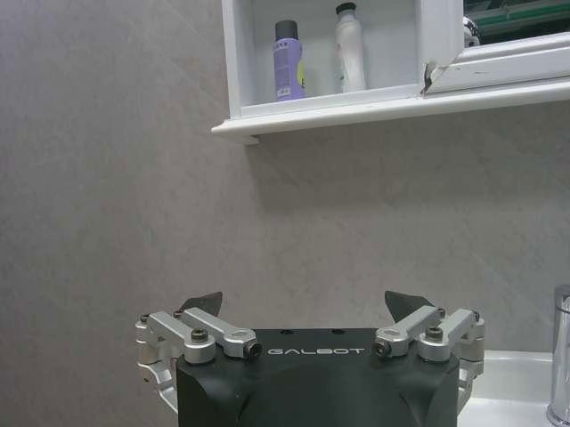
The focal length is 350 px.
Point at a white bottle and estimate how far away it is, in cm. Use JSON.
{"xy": [349, 49], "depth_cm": 51.6}
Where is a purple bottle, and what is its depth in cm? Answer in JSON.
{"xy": [289, 60], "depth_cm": 49.8}
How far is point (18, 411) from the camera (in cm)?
80.5
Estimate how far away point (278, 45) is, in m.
0.502
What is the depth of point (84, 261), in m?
0.722
